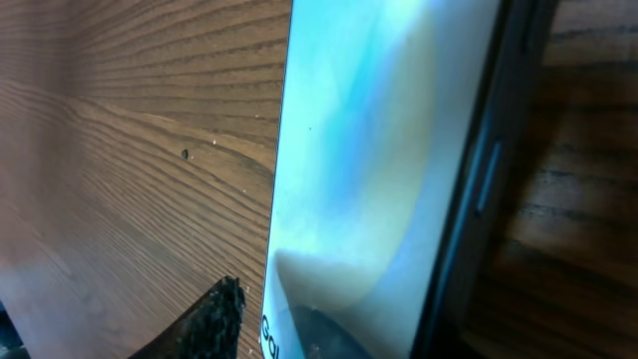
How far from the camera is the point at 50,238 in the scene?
0.326 meters

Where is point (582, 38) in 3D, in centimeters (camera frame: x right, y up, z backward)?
(5.3, 2.8, -6.4)

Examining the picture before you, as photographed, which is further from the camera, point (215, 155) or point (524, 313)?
point (215, 155)

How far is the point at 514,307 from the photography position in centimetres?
7.8

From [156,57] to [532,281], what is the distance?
176 millimetres

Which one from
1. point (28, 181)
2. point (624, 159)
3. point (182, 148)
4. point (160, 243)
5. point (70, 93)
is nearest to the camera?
point (624, 159)

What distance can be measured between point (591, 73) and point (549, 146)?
0.016 metres

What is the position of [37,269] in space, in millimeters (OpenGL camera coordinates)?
(-332, -109, -382)

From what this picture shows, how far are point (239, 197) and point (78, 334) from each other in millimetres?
306

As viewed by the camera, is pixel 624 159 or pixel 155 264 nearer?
pixel 624 159

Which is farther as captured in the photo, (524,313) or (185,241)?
(185,241)

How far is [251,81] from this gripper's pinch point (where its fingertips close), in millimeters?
80

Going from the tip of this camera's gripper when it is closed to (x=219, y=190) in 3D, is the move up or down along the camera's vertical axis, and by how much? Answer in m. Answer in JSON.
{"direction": "up", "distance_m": 0.029}

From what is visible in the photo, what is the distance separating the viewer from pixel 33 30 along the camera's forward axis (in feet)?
0.868

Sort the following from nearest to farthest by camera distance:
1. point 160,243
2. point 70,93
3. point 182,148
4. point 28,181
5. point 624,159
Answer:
point 624,159, point 182,148, point 160,243, point 70,93, point 28,181

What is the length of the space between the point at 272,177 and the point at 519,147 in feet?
0.261

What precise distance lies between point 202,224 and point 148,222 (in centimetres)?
5.6

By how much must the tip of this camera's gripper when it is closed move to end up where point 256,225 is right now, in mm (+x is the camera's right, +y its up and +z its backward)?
(-24, 15, -37)

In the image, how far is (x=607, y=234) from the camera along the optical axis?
6.6 cm

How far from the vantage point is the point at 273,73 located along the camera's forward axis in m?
0.114

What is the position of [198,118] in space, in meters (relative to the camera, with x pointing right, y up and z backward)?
(-0.052, 0.027, -0.144)

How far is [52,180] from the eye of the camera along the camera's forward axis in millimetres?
294

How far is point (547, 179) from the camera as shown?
71mm

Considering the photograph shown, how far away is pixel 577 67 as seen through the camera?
65 millimetres

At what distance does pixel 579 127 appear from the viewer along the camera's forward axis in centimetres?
6.6

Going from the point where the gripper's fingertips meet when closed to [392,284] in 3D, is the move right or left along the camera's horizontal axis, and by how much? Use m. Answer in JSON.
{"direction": "right", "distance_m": 0.017}

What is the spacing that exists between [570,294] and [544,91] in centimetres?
4.5
